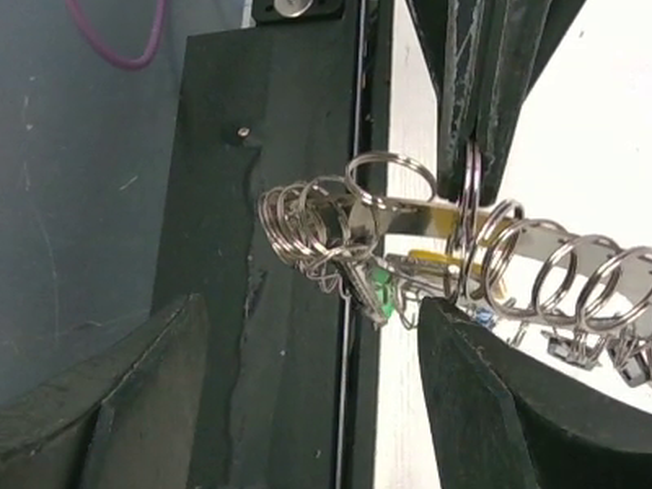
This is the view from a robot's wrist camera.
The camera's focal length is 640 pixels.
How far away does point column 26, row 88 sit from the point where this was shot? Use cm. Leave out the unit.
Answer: 52.1
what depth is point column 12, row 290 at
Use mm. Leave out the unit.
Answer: 471
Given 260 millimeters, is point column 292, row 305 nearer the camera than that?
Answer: no
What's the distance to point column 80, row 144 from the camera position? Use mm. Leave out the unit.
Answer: 489
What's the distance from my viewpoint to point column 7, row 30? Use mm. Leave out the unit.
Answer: 545
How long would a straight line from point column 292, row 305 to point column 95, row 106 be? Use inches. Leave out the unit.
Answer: 9.2
